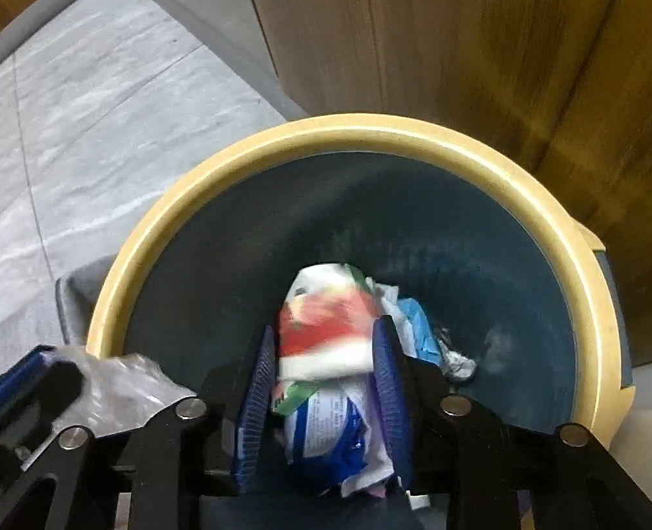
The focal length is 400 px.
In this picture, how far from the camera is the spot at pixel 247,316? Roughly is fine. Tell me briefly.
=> Along the camera's viewing axis, the spot at pixel 247,316 is 30 cm out.
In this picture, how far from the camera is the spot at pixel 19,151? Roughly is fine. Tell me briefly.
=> Along the camera's viewing axis, the spot at pixel 19,151 is 66 cm out.
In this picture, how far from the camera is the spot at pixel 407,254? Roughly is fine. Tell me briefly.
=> Along the camera's viewing axis, the spot at pixel 407,254 is 29 cm out.
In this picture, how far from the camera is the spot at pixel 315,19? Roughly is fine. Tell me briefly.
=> Along the camera's viewing axis, the spot at pixel 315,19 is 26 cm out.
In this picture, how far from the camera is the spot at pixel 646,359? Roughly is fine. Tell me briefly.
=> Along the camera's viewing axis, the spot at pixel 646,359 is 18 cm out.
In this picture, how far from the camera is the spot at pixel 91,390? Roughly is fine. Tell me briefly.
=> Along the camera's viewing axis, the spot at pixel 91,390 is 12 cm out.
